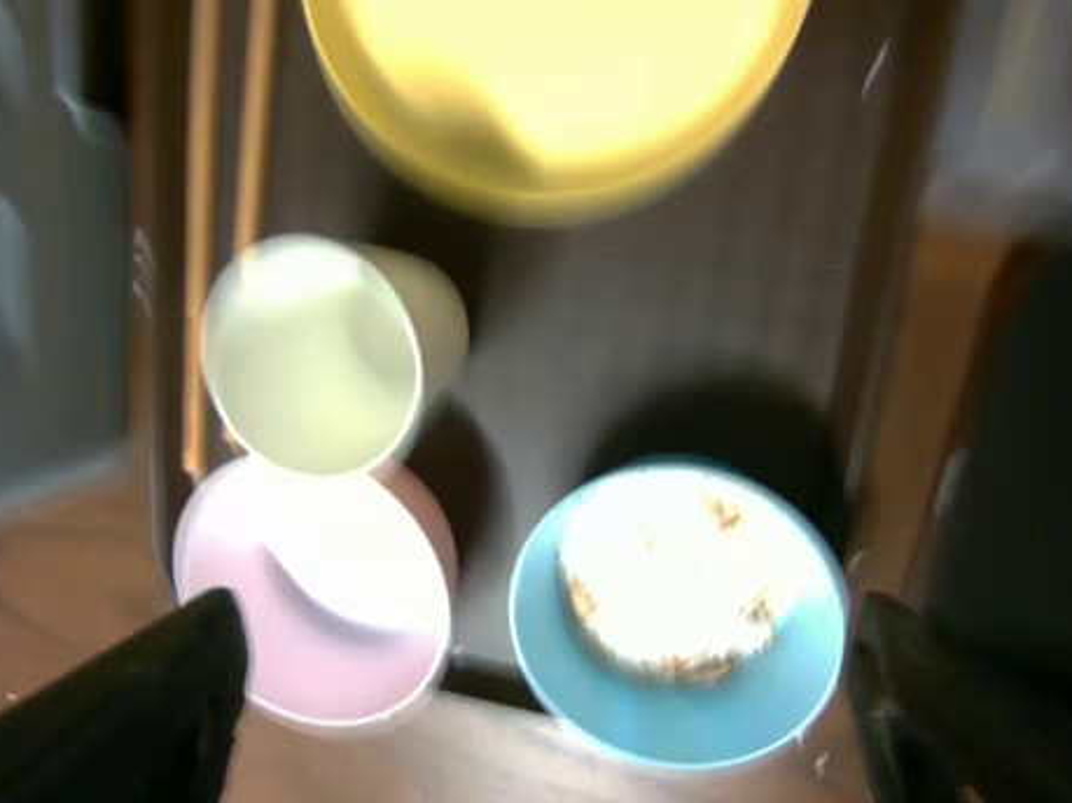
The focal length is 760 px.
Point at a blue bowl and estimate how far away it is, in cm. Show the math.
Pixel: (680, 729)
Edges: (510, 616), (846, 616)
Size in pixels = 846 − 510 = 336 px
True size ≈ 12.2 cm
Distance from the camera = focal length × true size ÷ size in pixels = 760 × 12.2 ÷ 336 = 27.6 cm
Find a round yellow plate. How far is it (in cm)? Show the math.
Pixel: (547, 82)
Edges: (335, 93), (762, 93)
Size in pixels = 762 − 335 = 427 px
True size ≈ 15.8 cm
Distance from the camera = focal length × true size ÷ size in pixels = 760 × 15.8 ÷ 427 = 28.1 cm
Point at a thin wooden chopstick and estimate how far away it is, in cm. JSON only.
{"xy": [204, 89], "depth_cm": 31.5}
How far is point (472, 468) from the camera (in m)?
0.326
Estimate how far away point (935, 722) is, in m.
0.070
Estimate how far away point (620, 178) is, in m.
0.283
